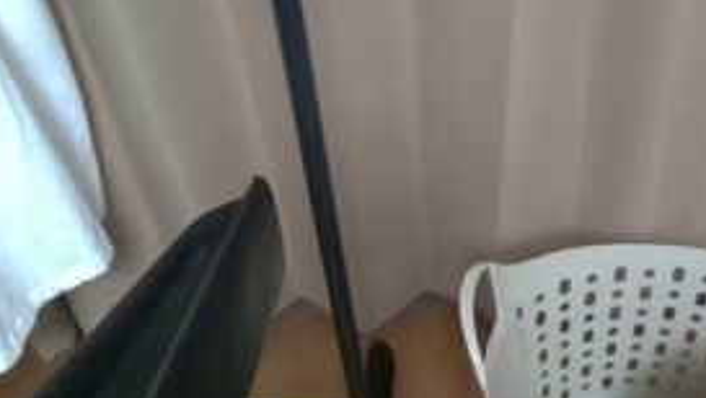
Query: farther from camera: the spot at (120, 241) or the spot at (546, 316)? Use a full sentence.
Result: Between the spot at (120, 241) and the spot at (546, 316), the one lying at greater depth is the spot at (120, 241).
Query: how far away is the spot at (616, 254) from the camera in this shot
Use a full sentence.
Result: The spot at (616, 254) lies at roughly 93.0 cm from the camera.
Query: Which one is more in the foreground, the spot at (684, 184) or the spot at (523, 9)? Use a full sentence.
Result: For the spot at (684, 184) versus the spot at (523, 9), closer to the camera is the spot at (523, 9).
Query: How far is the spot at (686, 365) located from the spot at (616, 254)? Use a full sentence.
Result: The distance of the spot at (686, 365) from the spot at (616, 254) is about 22.5 cm.
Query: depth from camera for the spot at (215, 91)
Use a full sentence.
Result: The distance between the lens and the spot at (215, 91) is 105.4 cm.
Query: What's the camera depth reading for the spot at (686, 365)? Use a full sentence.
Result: The range from the camera to the spot at (686, 365) is 102.4 cm.
